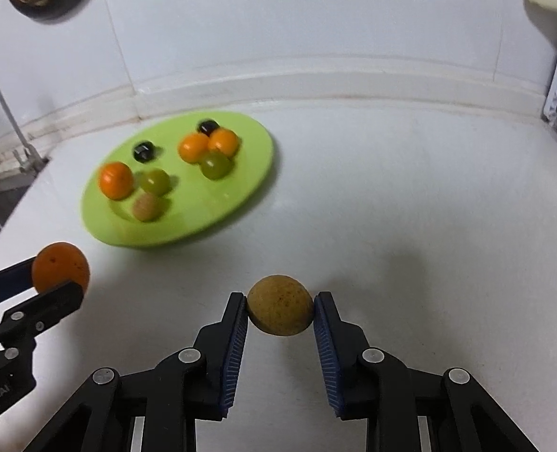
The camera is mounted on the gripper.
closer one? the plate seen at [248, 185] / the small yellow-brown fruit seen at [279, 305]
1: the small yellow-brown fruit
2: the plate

1

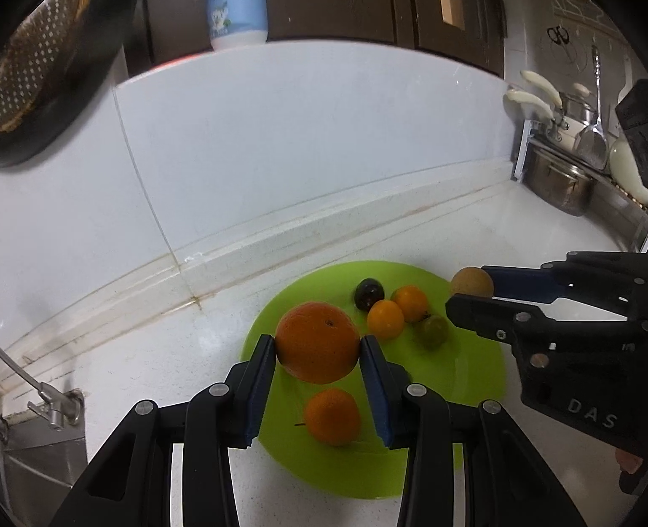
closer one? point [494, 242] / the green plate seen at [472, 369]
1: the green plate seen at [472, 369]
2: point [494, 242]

1

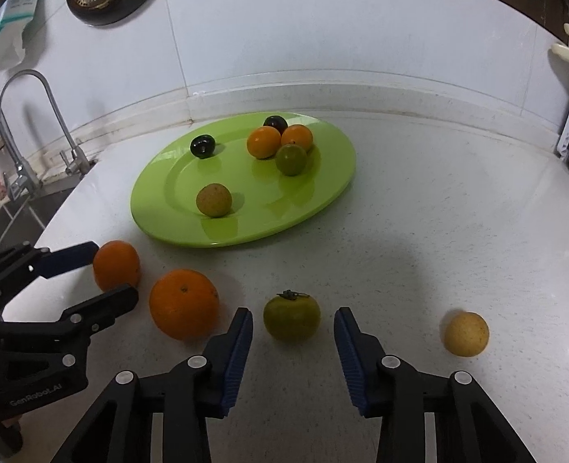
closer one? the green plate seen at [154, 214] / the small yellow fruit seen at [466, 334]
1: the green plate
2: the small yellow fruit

2

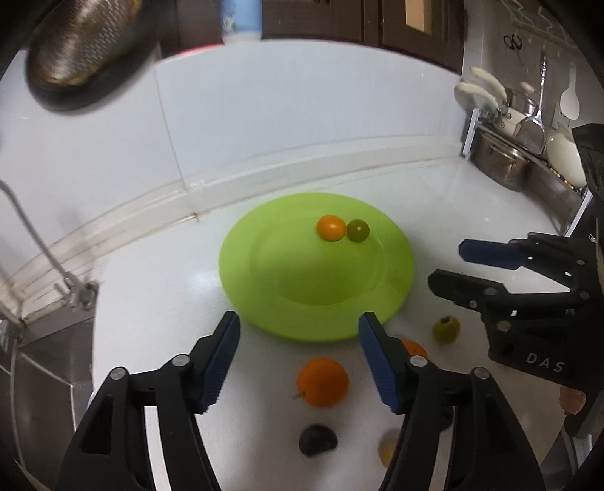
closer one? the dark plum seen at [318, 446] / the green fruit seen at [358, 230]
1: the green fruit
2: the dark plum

2

